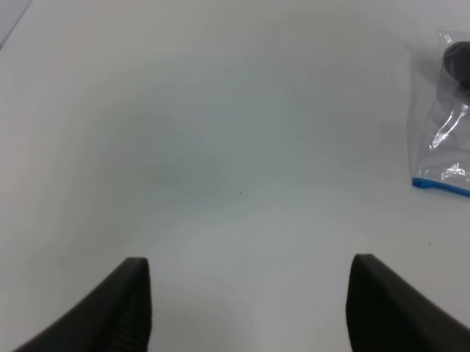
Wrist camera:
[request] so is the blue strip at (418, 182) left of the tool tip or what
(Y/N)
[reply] N
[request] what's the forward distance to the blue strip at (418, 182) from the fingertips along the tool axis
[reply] The approach-axis offset between the TCP and the blue strip at (418, 182) is 0.297 meters.
